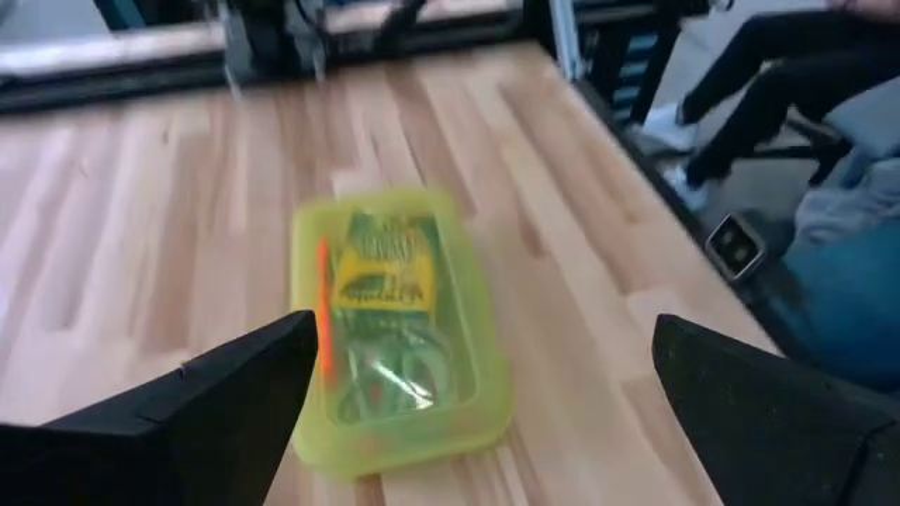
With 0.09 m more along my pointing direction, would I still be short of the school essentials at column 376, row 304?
Yes
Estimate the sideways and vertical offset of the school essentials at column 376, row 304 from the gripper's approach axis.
Left 0.066 m and down 0.088 m
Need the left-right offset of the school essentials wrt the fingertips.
Left 0.066 m
